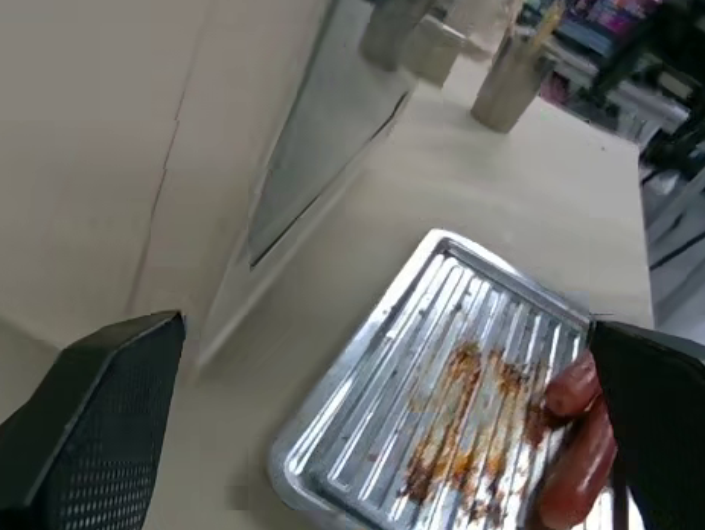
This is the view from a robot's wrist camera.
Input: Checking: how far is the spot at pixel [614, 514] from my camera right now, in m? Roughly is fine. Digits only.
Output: 0.24
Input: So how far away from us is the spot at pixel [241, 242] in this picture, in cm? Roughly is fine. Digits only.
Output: 16
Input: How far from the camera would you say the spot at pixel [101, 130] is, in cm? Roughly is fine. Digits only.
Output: 14
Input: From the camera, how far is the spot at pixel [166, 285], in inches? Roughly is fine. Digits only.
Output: 6
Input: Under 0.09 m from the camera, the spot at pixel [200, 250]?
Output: no
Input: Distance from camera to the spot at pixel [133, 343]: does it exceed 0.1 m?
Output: no
